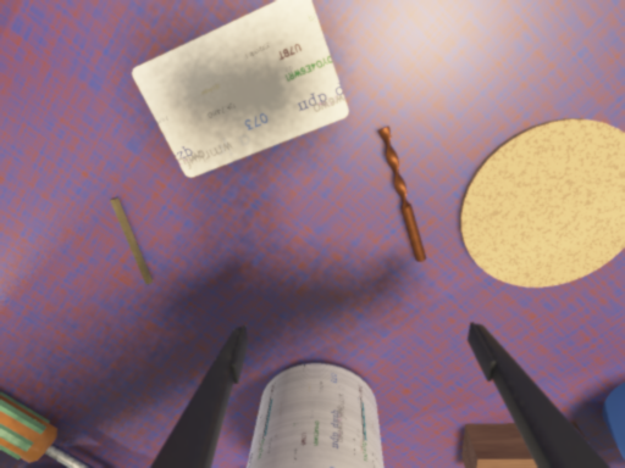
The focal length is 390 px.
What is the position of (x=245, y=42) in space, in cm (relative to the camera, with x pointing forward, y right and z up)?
(16.8, -2.9, 8.3)

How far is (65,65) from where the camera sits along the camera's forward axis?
0.177 meters

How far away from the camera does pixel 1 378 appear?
0.861 ft

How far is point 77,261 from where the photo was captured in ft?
0.723

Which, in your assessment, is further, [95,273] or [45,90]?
[95,273]

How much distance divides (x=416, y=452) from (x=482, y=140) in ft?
0.707

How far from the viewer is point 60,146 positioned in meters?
0.193

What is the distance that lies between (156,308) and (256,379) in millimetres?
78

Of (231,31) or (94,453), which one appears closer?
(231,31)

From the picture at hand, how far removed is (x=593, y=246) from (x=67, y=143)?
0.267 metres

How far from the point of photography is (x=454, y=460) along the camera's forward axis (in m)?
0.271

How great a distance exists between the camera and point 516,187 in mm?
185

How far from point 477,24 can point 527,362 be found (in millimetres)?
189

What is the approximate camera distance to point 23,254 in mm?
220

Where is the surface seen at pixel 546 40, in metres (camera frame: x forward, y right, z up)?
(0.162, 0.098, 0.081)

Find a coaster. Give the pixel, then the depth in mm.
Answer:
[547, 204], 187 mm

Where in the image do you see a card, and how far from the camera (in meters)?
[243,87], 0.176 meters

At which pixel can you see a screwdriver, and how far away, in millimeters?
[31,435], 259 millimeters

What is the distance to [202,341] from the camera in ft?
0.786

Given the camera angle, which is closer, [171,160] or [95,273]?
[171,160]

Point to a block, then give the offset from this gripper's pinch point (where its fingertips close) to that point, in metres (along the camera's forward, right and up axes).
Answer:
[497, 446], offset (0.103, 0.099, -0.097)
